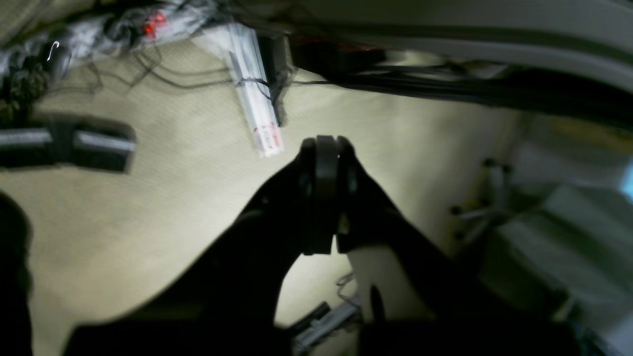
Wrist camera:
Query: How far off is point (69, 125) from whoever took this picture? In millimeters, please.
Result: 537 millimeters
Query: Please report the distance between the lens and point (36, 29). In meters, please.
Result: 0.455 meters
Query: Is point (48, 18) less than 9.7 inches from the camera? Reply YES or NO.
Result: NO
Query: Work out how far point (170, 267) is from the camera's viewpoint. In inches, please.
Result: 31.8 inches
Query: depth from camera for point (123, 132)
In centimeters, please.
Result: 59.3 centimeters
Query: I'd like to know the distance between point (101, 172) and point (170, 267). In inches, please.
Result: 13.8 inches
